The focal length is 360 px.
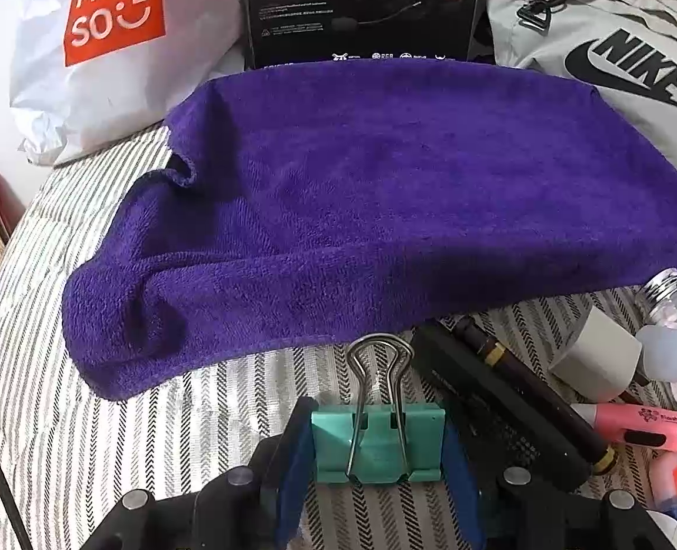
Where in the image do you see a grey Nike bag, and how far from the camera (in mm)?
(635, 76), 203 mm

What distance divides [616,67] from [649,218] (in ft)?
0.521

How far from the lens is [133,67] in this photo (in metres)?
0.214

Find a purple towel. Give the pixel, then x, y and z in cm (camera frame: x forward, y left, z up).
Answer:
[384, 189], at (18.9, -2.4, 4.6)

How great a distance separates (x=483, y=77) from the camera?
253 millimetres

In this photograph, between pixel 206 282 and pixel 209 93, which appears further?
pixel 209 93

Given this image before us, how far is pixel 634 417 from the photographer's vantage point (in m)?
0.092

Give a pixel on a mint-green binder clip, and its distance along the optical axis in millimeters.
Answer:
[376, 448], 102 millimeters

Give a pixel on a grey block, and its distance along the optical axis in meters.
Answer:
(597,357), 0.103 meters

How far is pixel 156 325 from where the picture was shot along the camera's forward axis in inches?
4.72

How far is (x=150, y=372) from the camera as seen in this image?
0.128 m

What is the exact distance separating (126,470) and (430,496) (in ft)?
0.383

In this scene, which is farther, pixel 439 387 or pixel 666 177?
pixel 666 177

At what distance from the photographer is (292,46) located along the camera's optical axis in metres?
0.288

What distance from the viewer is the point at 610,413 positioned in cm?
9.8

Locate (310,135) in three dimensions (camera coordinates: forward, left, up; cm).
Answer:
(22.7, 2.0, 9.2)

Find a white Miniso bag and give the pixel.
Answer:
(111, 17)

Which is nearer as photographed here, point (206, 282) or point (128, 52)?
point (206, 282)

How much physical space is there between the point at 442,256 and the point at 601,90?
28.9cm

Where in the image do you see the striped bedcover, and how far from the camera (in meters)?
(90,437), 0.118 meters

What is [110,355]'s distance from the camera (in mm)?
112

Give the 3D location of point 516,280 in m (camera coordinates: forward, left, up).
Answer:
(0.132, -0.071, -0.001)
